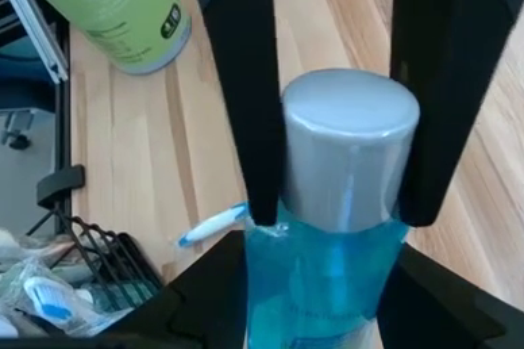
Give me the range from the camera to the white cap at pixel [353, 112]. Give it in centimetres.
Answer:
It's roughly 6.7 cm from the lens.
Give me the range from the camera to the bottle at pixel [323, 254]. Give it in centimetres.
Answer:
It's roughly 7.8 cm from the lens.
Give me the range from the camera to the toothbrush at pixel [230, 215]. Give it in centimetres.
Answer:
It's roughly 39.0 cm from the lens.
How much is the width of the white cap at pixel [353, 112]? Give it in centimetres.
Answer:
1.9 cm
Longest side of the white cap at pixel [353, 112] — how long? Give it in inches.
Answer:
Around 1.1 in long.
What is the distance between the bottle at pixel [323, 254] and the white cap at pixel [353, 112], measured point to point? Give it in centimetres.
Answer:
It's about 2.6 cm.
